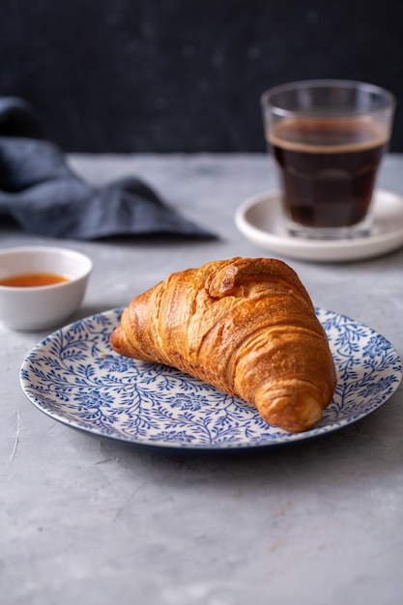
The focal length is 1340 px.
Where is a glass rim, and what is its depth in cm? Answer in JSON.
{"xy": [326, 84], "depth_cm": 93.1}
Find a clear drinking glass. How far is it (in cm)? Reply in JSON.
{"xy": [327, 152], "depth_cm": 86.2}
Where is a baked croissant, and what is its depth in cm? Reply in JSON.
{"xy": [238, 336], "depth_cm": 66.0}
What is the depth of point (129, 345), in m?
0.705
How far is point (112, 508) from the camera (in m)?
0.620
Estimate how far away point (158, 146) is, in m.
1.149
